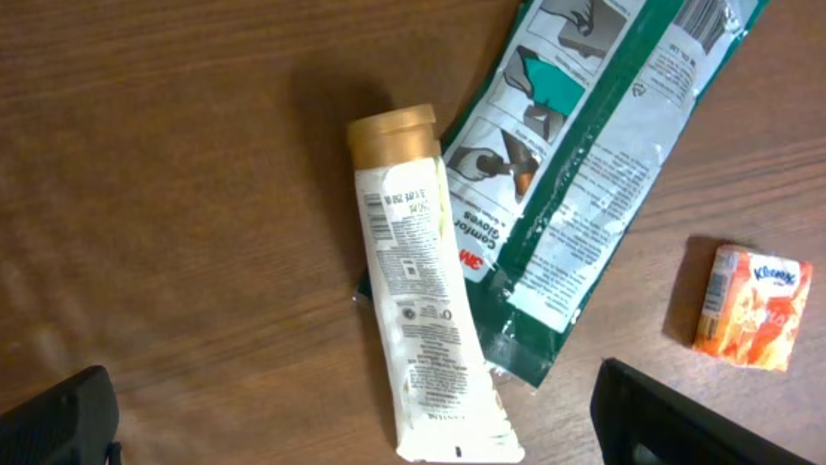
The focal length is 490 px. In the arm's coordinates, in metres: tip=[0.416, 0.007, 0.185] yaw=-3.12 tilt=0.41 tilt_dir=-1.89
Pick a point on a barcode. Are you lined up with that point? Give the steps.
Barcode: at (704, 15)
Going straight down, the gripper lands at: (309, 252)
Offset right in the picture ≈ 0.242 m
Offset up in the picture ≈ 0.146 m
Picture right, in the arm's axes = (cos(yaw), sin(yaw)) = (cos(-3.12), sin(-3.12)) = (-1.000, -0.022)
Picture up, in the arm's axes = (-sin(yaw), cos(yaw)) = (0.022, -1.000)
Move = offset right × picture right + offset up × picture up = 0.242 × (-1.000, -0.022) + 0.146 × (0.022, -1.000) = (-0.239, -0.151) m
Goal = tip + move = (0.416, 0.007) + (-0.239, -0.151) = (0.177, -0.144) m
Length of the move = √((-0.239)² + (-0.151)²) = 0.283 m
Lined up (within 0.02 m)? 0.283 ≥ 0.02, so no
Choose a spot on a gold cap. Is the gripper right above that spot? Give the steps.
Gold cap: at (390, 136)
Going straight down, the gripper lands at: (309, 252)
Offset right in the picture ≈ 0.038 m
Offset up in the picture ≈ 0.064 m
Picture right, in the arm's axes = (cos(yaw), sin(yaw)) = (cos(-3.12), sin(-3.12)) = (-1.000, -0.022)
Picture up, in the arm's axes = (-sin(yaw), cos(yaw)) = (0.022, -1.000)
Move = offset right × picture right + offset up × picture up = 0.038 × (-1.000, -0.022) + 0.064 × (0.022, -1.000) = (-0.037, -0.065) m
Goal = tip + move = (0.416, 0.007) + (-0.037, -0.065) = (0.379, -0.058) m
Length of the move = √((-0.037)² + (-0.065)²) = 0.075 m
Lined up (within 0.02 m)? 0.075 ≥ 0.02, so no
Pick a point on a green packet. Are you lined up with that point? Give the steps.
Green packet: at (639, 18)
Going straight down, the gripper lands at: (309, 252)
Offset right in the picture ≈ 0.197 m
Offset up in the picture ≈ 0.142 m
Picture right, in the arm's axes = (cos(yaw), sin(yaw)) = (cos(-3.12), sin(-3.12)) = (-1.000, -0.022)
Picture up, in the arm's axes = (-sin(yaw), cos(yaw)) = (0.022, -1.000)
Move = offset right × picture right + offset up × picture up = 0.197 × (-1.000, -0.022) + 0.142 × (0.022, -1.000) = (-0.194, -0.146) m
Goal = tip + move = (0.416, 0.007) + (-0.194, -0.146) = (0.222, -0.139) m
Length of the move = √((-0.194)² + (-0.146)²) = 0.243 m
Lined up (within 0.02 m)? 0.243 ≥ 0.02, so no
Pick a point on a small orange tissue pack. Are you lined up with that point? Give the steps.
Small orange tissue pack: at (758, 291)
Going straight down, the gripper lands at: (309, 252)
Offset right in the picture ≈ 0.290 m
Offset up in the picture ≈ -0.026 m
Picture right, in the arm's axes = (cos(yaw), sin(yaw)) = (cos(-3.12), sin(-3.12)) = (-1.000, -0.022)
Picture up, in the arm's axes = (-sin(yaw), cos(yaw)) = (0.022, -1.000)
Move = offset right × picture right + offset up × picture up = 0.290 × (-1.000, -0.022) + (-0.026) × (0.022, -1.000) = (-0.291, 0.020) m
Goal = tip + move = (0.416, 0.007) + (-0.291, 0.020) = (0.125, 0.027) m
Length of the move = √((-0.291)² + 0.020²) = 0.292 m
Lined up (within 0.02 m)? 0.292 ≥ 0.02, so no
